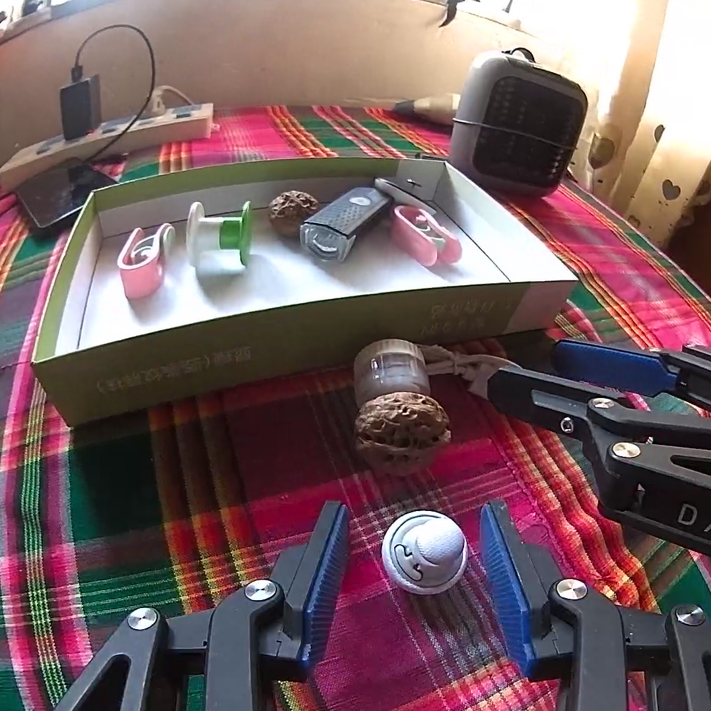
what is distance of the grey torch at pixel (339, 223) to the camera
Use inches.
7.5 inches.
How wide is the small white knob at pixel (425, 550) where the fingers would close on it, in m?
0.027 metres.
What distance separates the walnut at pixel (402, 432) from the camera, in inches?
5.0 inches.
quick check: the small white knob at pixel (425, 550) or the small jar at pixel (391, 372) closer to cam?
The small white knob.
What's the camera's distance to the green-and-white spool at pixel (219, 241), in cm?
17.1 centimetres.
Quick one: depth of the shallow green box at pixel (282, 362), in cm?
14.7 centimetres.
